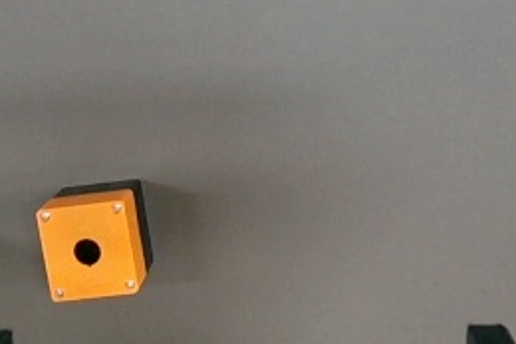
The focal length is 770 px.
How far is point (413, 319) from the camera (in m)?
0.686
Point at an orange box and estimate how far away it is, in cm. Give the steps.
Pixel: (96, 235)
Edge pixels: (43, 249), (147, 234)
Apparent size = sqrt((147 - 43)^2 + (249 - 234)^2) = 105 px
Real size ≈ 8.4 cm
Distance from the camera = focal length * real size / apparent size = 770 * 8.4 / 105 = 61.6 cm
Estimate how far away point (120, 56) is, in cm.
66.1
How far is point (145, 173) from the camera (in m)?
0.674
